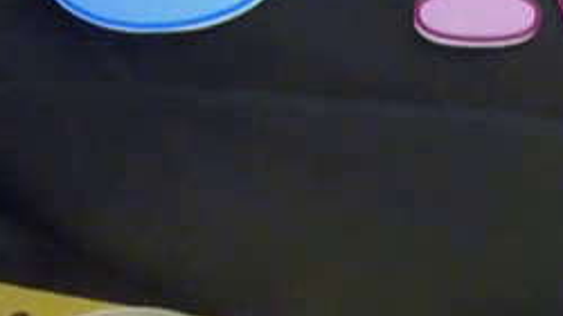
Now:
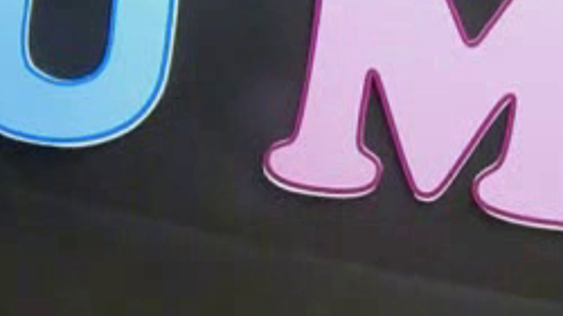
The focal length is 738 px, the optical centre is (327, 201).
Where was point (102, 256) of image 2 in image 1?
[245, 146]
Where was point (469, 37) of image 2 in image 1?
out of view
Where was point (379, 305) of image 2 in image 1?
[556, 163]
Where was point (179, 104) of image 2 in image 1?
out of view
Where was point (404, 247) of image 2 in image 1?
out of view
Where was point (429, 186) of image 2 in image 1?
out of view
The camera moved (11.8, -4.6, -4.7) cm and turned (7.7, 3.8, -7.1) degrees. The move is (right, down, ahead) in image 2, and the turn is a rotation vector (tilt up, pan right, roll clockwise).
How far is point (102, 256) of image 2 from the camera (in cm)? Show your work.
In image 1: (245, 146)
Lens distortion: too large to triangulate
Estimated depth ~ 78.7 cm
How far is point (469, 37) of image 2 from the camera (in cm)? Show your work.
In image 1: out of view, so can't triangulate
Estimated depth ~ 67.6 cm
